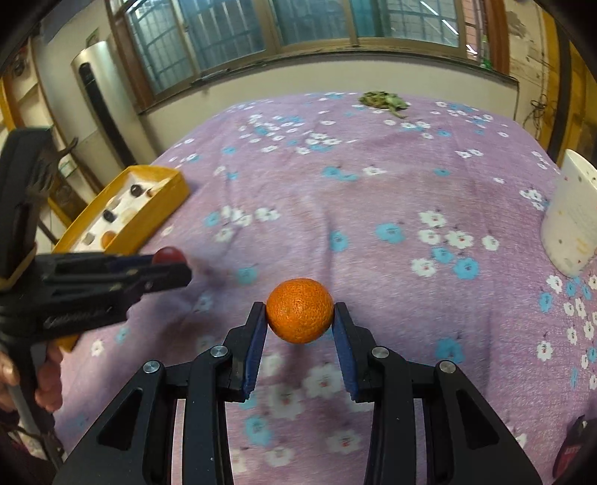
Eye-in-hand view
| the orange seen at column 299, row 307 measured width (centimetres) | 3 |
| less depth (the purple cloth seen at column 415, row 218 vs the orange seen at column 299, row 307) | orange |
